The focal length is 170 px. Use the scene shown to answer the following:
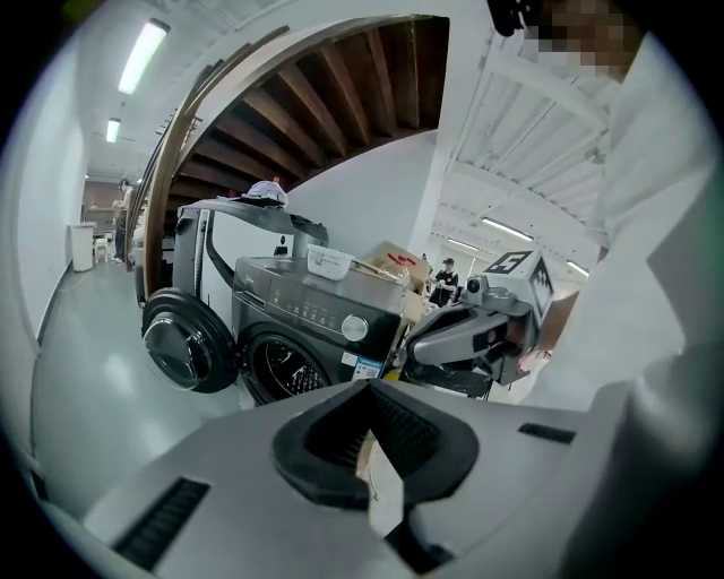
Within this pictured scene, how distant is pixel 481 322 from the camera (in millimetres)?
152

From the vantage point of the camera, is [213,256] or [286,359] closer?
[213,256]

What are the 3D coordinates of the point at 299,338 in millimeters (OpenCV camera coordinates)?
(-190, 141, 475)

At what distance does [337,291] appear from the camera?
46.0cm

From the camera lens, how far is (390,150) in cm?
156.9

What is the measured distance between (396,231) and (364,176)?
0.71 metres

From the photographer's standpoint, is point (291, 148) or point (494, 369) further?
point (291, 148)

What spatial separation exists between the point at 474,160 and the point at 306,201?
2.31 metres

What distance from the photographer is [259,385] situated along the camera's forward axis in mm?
595

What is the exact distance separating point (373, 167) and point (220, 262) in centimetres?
175.7

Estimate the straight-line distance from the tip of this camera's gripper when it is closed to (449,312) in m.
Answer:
0.15

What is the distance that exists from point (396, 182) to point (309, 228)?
1063 mm

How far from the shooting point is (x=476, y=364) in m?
0.20

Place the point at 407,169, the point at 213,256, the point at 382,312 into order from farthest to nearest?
the point at 407,169 → the point at 213,256 → the point at 382,312

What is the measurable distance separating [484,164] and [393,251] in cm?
188.4

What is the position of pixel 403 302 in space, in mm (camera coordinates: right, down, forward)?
(126, 38, 537)

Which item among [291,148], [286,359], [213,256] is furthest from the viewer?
[291,148]

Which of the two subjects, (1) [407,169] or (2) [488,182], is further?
(2) [488,182]

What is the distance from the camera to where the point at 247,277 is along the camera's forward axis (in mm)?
503

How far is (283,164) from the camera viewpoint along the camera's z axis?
139.9cm

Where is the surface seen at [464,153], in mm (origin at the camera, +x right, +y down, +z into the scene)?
(1321, -1818, 1694)

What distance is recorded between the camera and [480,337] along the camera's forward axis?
145 millimetres

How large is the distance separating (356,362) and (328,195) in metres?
1.92

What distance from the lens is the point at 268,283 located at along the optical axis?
47.1 centimetres

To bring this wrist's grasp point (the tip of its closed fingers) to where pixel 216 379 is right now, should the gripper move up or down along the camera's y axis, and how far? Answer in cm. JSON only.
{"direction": "down", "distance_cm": 31.4}

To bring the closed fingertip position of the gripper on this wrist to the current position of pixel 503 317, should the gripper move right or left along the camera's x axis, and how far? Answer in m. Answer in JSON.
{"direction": "right", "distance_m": 0.139}

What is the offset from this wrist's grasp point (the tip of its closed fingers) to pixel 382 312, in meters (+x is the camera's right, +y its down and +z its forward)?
(0.038, 0.000, 0.299)
